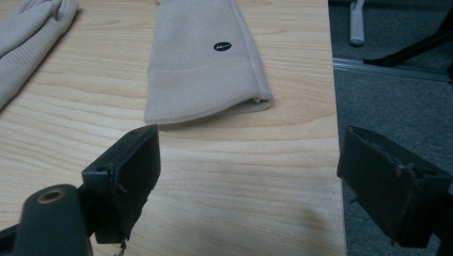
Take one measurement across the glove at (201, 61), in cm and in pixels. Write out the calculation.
Actual span ≈ 8.7 cm
Opposite edges: (151, 61), (260, 61)
Apparent span = 260 − 151 = 109 px
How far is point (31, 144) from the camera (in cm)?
15.4
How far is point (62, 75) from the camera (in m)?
0.20
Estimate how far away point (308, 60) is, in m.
0.19
